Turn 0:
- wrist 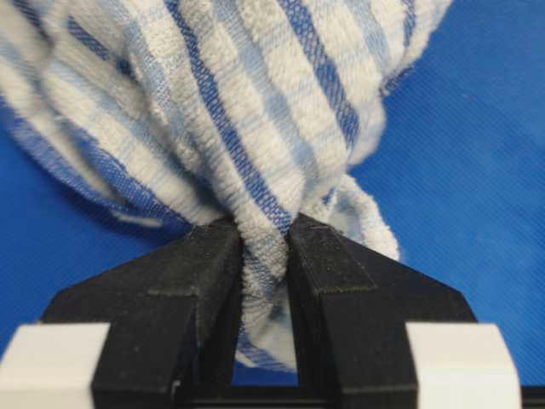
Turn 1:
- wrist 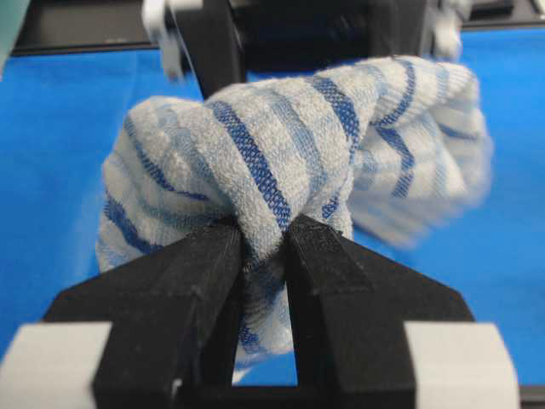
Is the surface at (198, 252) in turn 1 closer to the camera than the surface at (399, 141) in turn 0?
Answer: yes
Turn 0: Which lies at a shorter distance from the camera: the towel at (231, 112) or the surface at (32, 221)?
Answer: towel at (231, 112)
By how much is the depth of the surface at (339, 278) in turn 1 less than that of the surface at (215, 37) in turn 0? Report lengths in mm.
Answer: 21
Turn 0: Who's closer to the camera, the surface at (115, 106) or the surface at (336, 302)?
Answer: surface at (336, 302)
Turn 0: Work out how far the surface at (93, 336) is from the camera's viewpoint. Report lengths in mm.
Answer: 76
